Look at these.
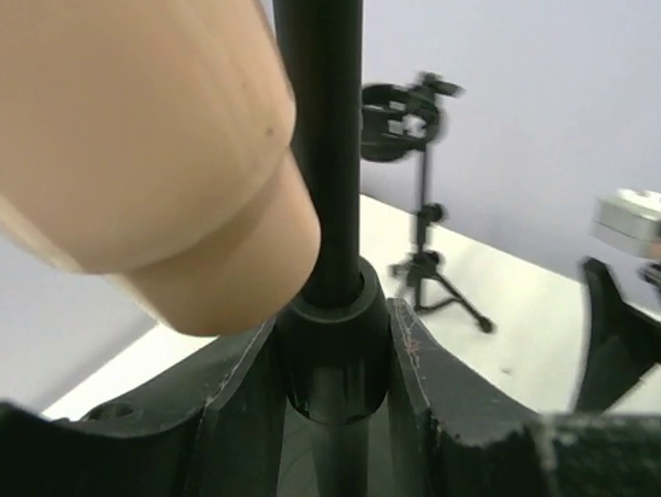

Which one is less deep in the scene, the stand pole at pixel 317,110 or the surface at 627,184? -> the stand pole at pixel 317,110
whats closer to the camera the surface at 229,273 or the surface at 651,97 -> the surface at 229,273
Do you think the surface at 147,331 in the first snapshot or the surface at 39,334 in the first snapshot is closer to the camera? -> the surface at 39,334 in the first snapshot
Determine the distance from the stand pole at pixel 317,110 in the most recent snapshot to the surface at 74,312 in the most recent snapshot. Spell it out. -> sixty-two centimetres
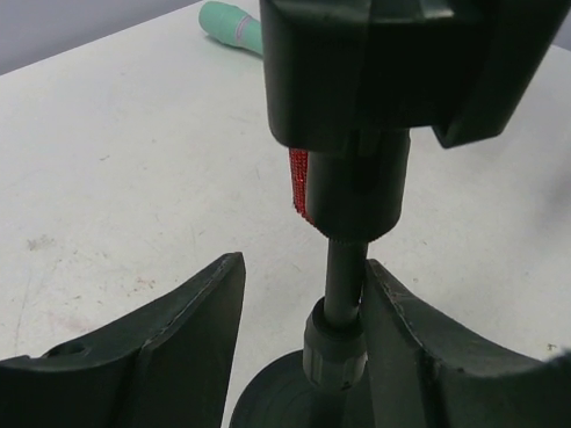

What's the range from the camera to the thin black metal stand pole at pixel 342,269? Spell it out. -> thirteen centimetres
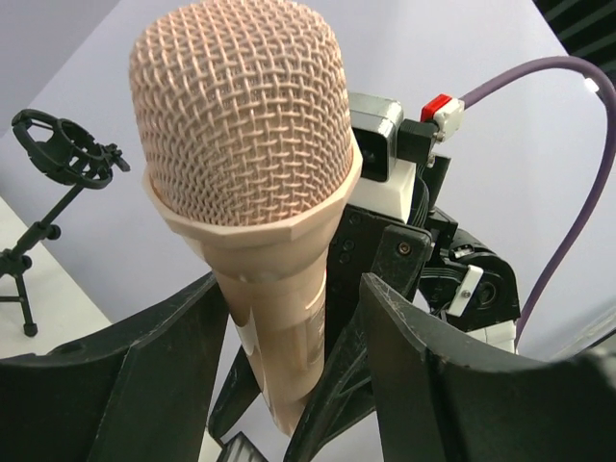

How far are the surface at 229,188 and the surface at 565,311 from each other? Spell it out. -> eighty centimetres
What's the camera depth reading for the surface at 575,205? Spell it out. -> sixty-five centimetres
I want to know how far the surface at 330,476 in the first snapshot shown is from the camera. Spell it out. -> sixteen centimetres
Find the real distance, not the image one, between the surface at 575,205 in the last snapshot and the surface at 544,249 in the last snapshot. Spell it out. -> nine centimetres
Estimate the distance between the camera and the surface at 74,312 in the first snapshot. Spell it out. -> sixty-two centimetres
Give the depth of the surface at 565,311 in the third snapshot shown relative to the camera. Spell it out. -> sixty-eight centimetres
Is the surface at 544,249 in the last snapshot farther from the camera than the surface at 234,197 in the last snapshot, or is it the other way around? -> the surface at 544,249 in the last snapshot
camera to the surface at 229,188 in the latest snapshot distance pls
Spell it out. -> seven centimetres
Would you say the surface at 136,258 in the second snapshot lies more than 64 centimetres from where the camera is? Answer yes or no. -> no
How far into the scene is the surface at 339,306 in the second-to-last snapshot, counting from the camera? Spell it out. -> fourteen centimetres
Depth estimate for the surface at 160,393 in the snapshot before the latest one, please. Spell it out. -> eight centimetres
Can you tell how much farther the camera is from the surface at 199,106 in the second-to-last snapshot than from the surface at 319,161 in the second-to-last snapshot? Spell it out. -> thirty-nine centimetres
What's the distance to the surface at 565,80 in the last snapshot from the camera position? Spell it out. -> sixty-two centimetres
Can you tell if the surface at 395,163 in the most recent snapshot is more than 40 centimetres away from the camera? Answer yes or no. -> no
